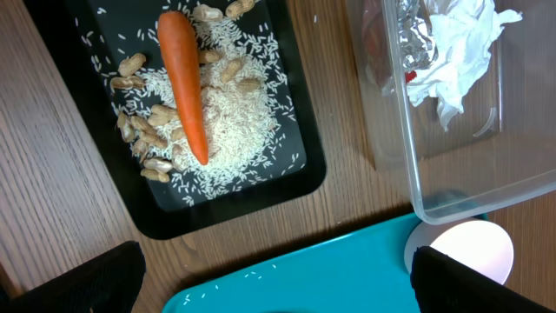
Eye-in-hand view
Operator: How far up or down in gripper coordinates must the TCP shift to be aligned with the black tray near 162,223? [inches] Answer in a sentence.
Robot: The TCP, moving up or down in the gripper's own frame to center on the black tray near 162,223, needs to go 4.4 inches down.
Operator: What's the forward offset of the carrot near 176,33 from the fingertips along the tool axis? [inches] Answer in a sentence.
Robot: Depth-wise, along the approach, the carrot near 176,33 lies in front of the fingers by 7.0 inches.
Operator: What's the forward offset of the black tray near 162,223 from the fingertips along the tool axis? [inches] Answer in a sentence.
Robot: Depth-wise, along the approach, the black tray near 162,223 lies in front of the fingers by 6.1 inches.
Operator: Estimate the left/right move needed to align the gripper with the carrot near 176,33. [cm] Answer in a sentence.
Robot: Compared with the fingertips, the carrot near 176,33 sits off to the side by 8.3 centimeters to the left.
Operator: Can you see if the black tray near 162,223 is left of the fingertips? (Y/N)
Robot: Y
